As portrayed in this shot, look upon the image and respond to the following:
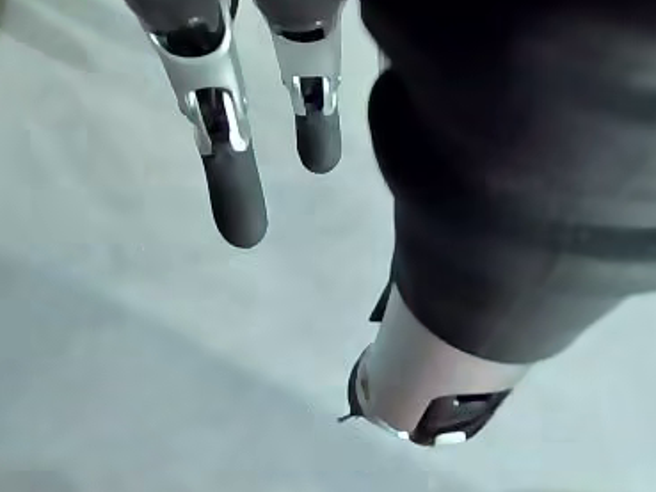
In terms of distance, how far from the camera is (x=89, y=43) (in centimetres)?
15.5

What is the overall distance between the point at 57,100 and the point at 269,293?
0.250 ft

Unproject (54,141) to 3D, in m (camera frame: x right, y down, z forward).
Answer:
(-0.071, -0.027, 0.149)

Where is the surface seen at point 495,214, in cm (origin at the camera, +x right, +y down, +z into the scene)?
(2.0, -0.4, 6.4)

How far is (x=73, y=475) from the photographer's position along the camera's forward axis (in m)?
0.134

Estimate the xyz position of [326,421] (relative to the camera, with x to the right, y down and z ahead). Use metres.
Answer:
(0.000, 0.045, 0.140)

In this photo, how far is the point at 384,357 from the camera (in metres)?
0.091

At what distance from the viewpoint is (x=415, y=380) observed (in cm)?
8.7

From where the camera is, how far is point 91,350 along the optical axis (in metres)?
0.140

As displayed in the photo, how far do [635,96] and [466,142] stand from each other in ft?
0.061

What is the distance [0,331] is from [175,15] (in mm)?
90

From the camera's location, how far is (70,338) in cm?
14.0

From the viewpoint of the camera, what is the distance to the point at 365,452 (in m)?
0.139

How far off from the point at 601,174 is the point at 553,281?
0.59 inches

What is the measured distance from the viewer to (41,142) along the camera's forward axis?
0.488ft

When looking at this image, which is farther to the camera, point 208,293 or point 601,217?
point 208,293

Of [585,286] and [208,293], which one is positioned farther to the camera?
[208,293]

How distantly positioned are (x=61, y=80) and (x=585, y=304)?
0.144 metres

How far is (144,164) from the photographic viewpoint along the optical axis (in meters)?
0.150

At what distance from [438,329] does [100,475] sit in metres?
0.099

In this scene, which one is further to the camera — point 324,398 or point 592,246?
point 324,398
